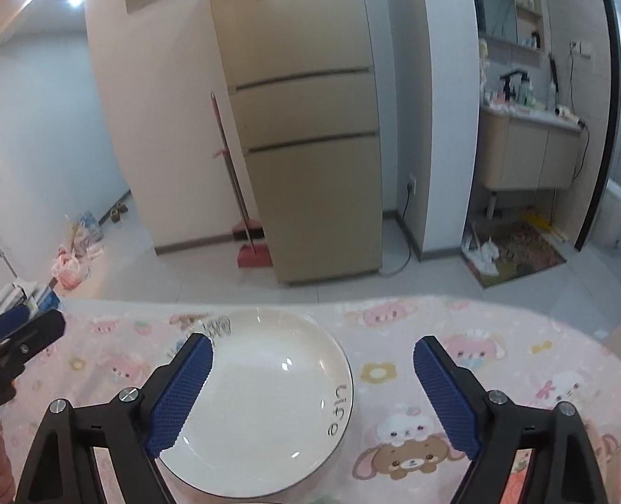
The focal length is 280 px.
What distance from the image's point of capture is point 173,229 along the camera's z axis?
1720mm

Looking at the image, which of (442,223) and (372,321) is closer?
(372,321)

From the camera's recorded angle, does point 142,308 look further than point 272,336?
Yes

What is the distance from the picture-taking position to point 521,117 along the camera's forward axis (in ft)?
2.990

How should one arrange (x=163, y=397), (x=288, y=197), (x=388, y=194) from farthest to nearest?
(x=388, y=194)
(x=288, y=197)
(x=163, y=397)

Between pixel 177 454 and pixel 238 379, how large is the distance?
0.104 m

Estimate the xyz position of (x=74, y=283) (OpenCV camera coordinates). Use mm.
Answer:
(-1907, 233, 1664)

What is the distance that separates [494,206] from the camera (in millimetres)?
1616

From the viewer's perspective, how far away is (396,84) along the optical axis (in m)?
1.256

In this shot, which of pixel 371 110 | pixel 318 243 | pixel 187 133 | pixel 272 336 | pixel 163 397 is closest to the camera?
pixel 163 397

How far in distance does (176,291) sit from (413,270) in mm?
1321

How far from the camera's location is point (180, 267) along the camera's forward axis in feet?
5.481

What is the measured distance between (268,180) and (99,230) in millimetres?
2283

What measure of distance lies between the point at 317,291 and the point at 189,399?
4.247ft

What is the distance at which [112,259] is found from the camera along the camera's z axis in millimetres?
1901

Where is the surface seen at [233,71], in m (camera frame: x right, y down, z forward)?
(-0.264, -0.622, 0.798)

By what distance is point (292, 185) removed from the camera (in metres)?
1.068

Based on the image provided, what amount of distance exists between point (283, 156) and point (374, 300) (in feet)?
2.635

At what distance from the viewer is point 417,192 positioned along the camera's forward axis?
4.408 ft

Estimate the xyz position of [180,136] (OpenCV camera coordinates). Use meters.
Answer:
(-0.724, -0.648, 1.358)

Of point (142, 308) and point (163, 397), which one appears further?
point (142, 308)

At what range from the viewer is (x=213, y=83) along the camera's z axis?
1198 millimetres

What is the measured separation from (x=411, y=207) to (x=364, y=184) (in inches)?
19.98
